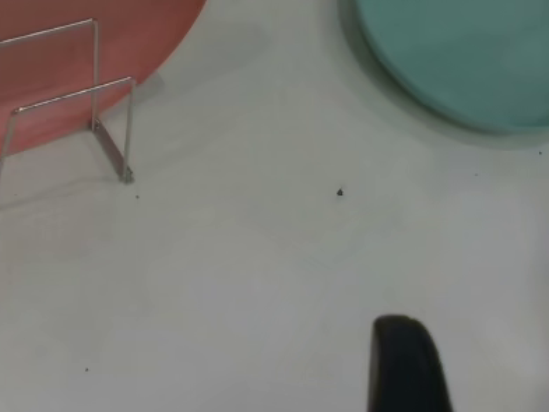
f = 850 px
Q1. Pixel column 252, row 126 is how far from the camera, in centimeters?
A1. 51.2 centimeters

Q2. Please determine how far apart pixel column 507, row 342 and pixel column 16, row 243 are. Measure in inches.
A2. 10.9 inches

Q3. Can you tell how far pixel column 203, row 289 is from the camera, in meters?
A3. 0.454 meters

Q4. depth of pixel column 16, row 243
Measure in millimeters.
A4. 435 millimeters

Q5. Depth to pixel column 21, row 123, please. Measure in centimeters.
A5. 45.1 centimeters

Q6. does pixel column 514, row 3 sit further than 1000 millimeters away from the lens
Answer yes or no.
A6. No

